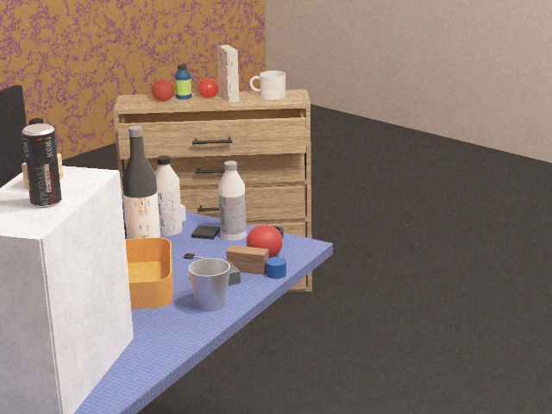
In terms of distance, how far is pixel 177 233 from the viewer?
2.518 meters

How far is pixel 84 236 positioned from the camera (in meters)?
1.808

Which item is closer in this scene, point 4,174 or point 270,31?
point 4,174

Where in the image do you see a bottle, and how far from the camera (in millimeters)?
(232, 203), 2441 millimeters

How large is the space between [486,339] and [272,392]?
0.750 metres

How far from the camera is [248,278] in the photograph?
2.292m

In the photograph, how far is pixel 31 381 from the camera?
176.8 cm

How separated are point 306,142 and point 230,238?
111.1cm

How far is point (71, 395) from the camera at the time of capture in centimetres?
180.7

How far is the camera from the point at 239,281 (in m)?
2.267

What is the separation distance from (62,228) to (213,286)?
1.563 feet

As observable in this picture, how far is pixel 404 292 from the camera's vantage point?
371.7cm

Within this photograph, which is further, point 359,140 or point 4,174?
point 359,140

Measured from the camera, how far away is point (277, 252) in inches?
92.72

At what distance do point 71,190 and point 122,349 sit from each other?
34.8cm

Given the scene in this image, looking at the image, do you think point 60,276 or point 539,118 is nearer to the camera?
point 60,276

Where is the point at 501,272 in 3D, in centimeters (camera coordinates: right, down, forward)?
(82.2, 24.0, 384.5)

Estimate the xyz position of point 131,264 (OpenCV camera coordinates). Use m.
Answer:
(-0.324, 0.128, 2.362)

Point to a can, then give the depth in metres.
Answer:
(41,165), 1.742 metres
